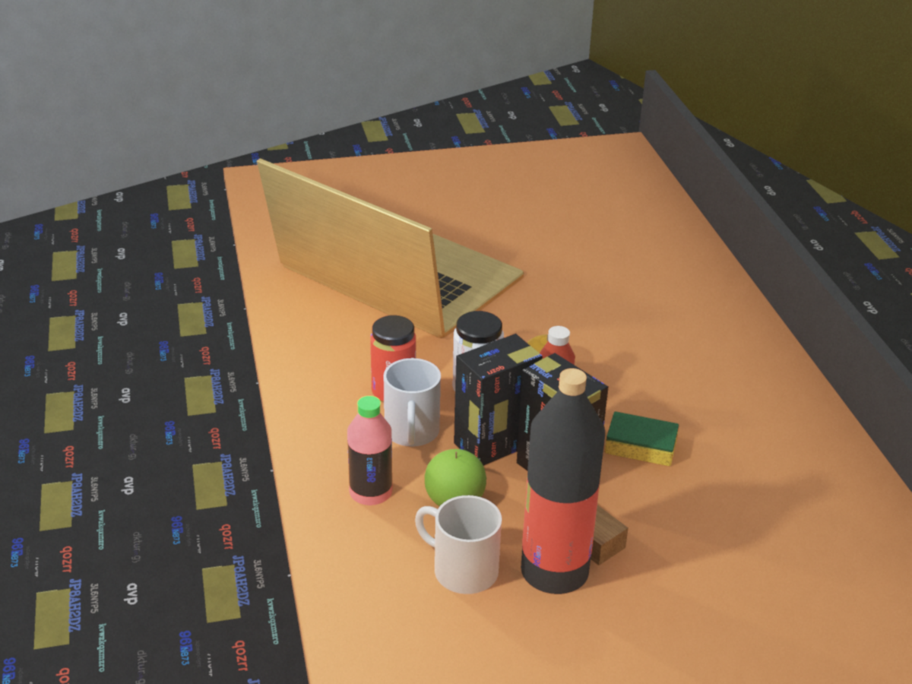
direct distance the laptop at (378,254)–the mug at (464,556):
61 cm.
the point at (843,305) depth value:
192 cm.
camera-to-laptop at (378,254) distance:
201 cm.
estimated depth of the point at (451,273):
219 cm.
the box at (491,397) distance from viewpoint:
174 cm.
